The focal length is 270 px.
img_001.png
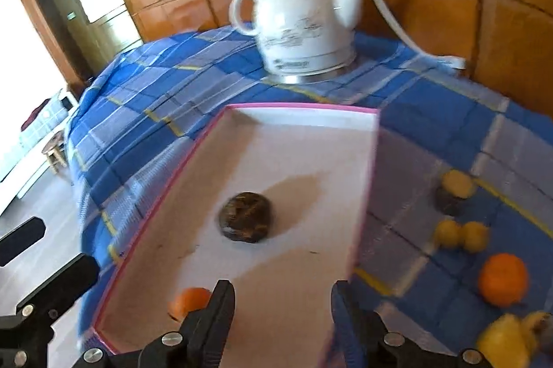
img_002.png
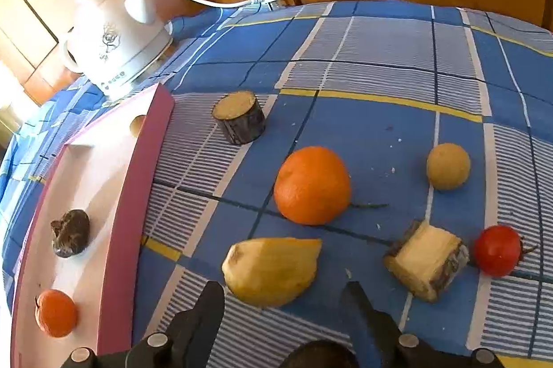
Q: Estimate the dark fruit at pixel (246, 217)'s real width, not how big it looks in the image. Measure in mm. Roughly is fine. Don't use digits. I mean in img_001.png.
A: Forty-seven millimetres
